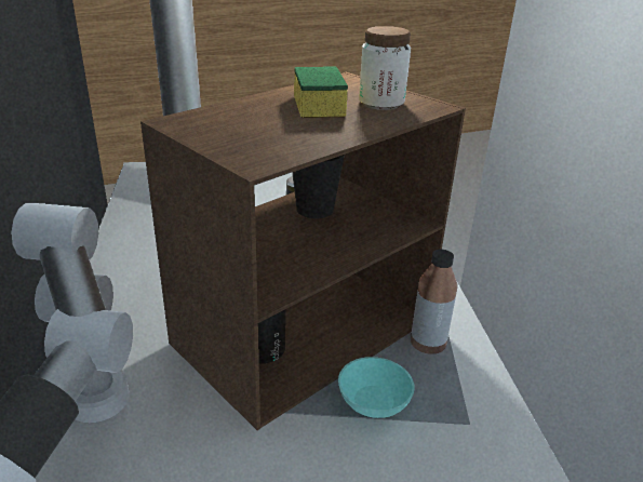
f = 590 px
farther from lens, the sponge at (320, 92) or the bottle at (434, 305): The bottle.
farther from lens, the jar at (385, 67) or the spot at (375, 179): The spot at (375, 179).
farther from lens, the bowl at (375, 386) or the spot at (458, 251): The spot at (458, 251).
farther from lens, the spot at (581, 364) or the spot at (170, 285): The spot at (581, 364).
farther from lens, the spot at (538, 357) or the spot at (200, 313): The spot at (538, 357).
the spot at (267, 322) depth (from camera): 823 mm.
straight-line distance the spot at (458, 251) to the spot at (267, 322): 2012 mm.
